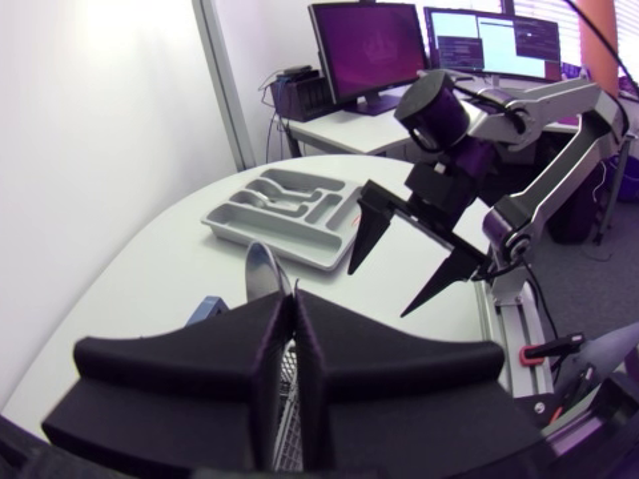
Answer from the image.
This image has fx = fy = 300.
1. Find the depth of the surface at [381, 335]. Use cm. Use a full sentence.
From where the picture was taken, the surface at [381, 335] is about 6.0cm away.
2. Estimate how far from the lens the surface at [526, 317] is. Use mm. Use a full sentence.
From where the picture was taken, the surface at [526, 317] is about 369mm away.
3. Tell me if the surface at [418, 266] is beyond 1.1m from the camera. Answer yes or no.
no
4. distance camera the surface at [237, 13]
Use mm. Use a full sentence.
The range from the camera to the surface at [237, 13] is 1288mm.
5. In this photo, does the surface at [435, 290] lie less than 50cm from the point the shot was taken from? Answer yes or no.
yes
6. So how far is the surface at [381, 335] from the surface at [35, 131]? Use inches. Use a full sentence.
As the crow flies, the surface at [381, 335] to the surface at [35, 131] is 32.0in.
